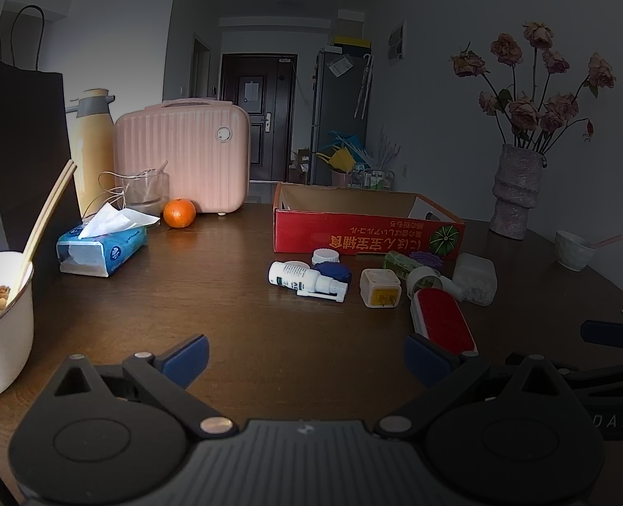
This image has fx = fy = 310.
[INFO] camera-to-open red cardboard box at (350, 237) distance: 47.6 centimetres
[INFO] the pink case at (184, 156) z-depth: 56.4 centimetres
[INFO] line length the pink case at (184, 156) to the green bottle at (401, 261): 46.0 centimetres
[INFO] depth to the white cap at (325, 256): 44.3 centimetres
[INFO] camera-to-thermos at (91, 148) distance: 52.9 centimetres
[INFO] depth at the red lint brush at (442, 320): 28.7 centimetres
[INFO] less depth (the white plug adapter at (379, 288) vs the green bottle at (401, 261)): the white plug adapter
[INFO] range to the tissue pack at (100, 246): 33.9 centimetres
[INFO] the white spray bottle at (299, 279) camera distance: 36.4 centimetres
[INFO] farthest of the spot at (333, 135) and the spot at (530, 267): the spot at (333, 135)
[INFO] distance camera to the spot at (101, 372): 7.6 centimetres
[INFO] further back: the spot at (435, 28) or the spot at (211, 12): the spot at (211, 12)
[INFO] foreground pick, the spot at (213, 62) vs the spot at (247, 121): the spot at (247, 121)
